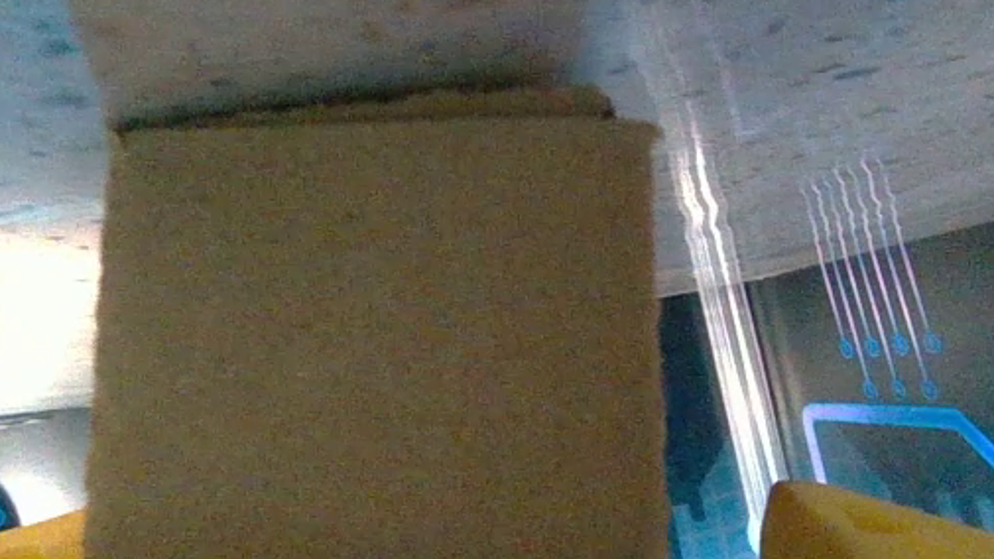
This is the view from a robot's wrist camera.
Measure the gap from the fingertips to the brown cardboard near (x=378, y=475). The brown cardboard near (x=378, y=475) lies roughly 4.3 cm from the fingertips.
